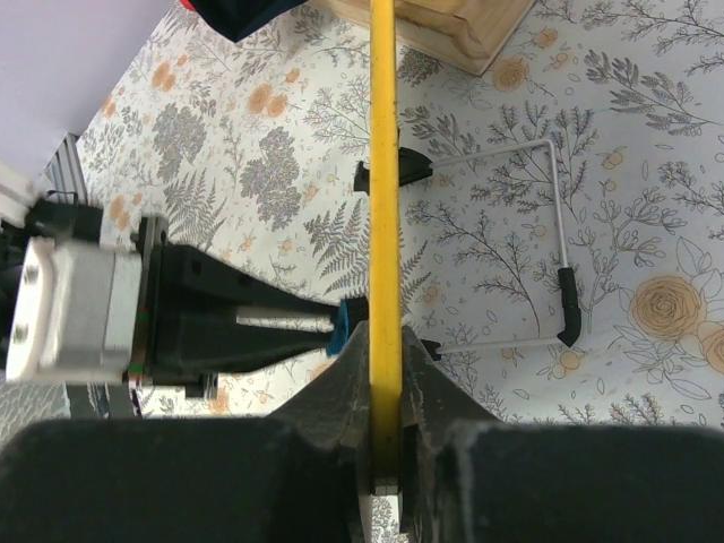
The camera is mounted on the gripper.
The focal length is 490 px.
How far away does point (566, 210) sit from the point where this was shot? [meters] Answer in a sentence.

By my estimate, point (566, 210) is 0.332 m from the camera.

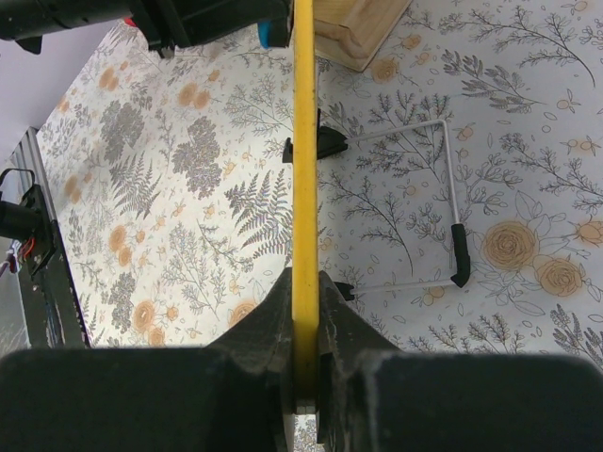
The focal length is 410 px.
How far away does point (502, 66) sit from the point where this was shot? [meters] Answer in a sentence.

By my estimate, point (502, 66) is 0.347 m from the camera.

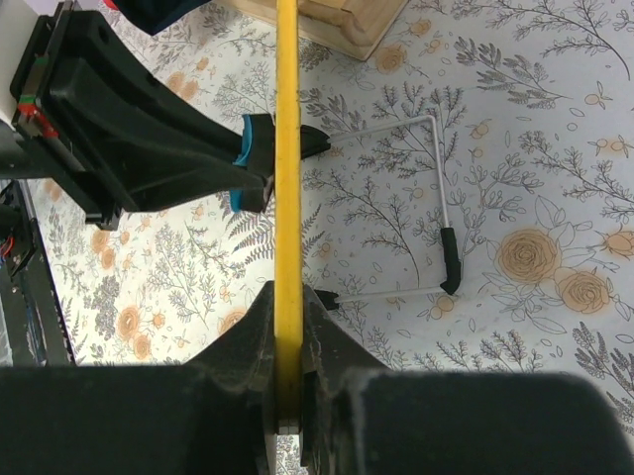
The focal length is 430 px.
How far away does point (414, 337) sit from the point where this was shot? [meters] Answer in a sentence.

By my estimate, point (414, 337) is 0.329 m from the camera.

